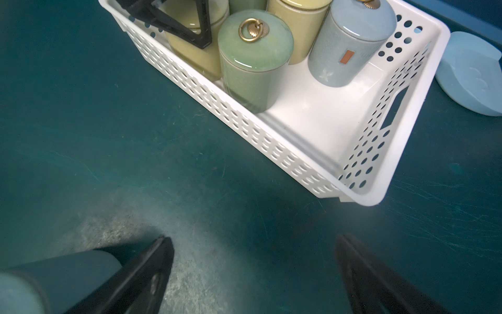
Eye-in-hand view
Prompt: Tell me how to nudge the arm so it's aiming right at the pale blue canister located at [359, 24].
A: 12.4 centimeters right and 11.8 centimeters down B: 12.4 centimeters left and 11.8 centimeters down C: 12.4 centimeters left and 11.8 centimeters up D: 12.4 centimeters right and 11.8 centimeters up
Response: D

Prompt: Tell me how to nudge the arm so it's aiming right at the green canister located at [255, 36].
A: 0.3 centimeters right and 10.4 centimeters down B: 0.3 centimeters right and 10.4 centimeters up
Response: B

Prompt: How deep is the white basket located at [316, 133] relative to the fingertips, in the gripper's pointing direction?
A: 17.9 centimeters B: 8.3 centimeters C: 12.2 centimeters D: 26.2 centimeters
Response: A

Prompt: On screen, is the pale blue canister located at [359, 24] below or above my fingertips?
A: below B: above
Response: B

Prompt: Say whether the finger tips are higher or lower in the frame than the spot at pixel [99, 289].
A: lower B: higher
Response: B

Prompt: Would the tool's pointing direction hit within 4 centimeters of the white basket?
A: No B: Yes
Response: A

